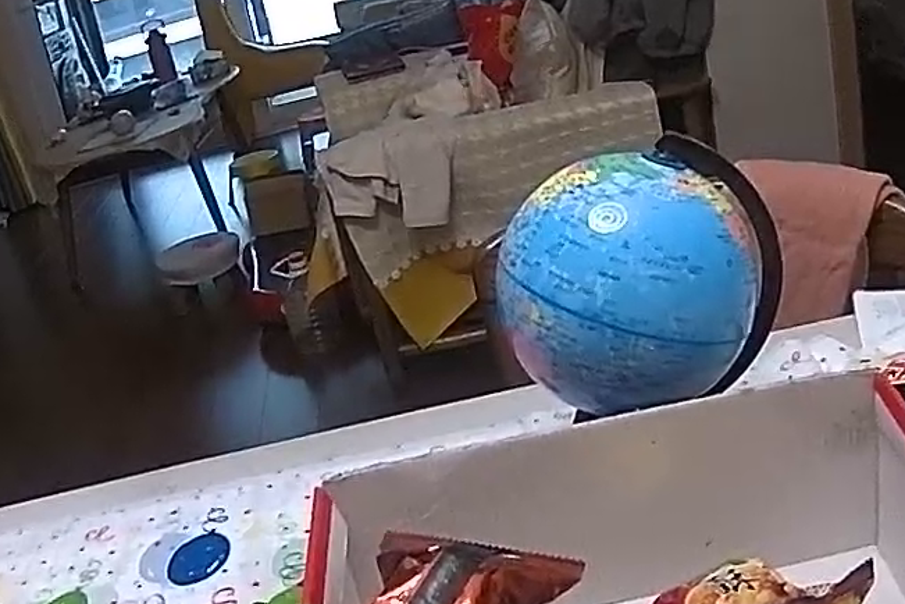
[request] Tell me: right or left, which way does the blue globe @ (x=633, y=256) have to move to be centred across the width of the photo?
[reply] left
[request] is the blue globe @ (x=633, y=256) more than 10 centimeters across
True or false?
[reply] true
